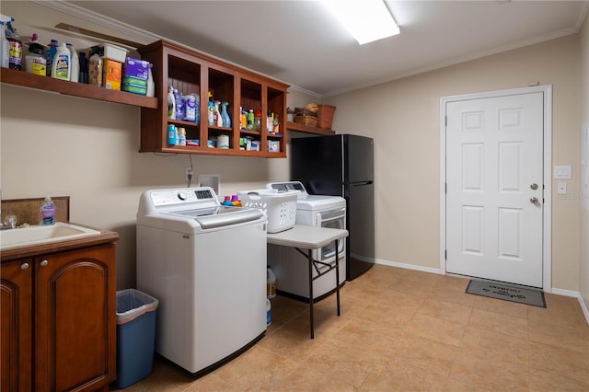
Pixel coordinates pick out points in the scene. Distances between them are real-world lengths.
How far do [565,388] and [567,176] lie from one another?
199cm

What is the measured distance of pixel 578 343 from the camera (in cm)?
215

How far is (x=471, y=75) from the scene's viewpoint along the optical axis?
11.0ft

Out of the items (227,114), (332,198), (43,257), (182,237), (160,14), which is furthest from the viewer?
(332,198)

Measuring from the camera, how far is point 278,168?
3.71m

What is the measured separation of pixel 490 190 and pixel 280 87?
240 centimetres

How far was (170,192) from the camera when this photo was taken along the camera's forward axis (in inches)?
88.8

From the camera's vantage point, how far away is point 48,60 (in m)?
1.82

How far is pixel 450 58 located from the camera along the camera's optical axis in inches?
130

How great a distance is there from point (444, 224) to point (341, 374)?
91.8 inches

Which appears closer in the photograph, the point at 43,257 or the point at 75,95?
the point at 43,257

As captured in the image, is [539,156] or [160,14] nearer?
[160,14]

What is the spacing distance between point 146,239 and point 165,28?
1.54 metres

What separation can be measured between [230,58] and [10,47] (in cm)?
169

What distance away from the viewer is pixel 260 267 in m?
2.18

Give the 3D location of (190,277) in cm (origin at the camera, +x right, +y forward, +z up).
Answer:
(-58, 177, -45)

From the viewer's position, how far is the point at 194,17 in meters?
2.24

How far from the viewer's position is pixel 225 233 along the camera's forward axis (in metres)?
1.91

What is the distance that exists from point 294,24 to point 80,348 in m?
2.45

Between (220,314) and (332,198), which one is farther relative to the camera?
(332,198)

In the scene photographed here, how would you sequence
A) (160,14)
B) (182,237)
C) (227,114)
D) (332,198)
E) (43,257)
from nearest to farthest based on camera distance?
(43,257), (182,237), (160,14), (227,114), (332,198)

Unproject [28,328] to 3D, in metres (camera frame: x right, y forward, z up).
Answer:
(-1.15, 1.39, -0.58)

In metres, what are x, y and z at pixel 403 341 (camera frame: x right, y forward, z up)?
(0.76, 2.21, -1.01)
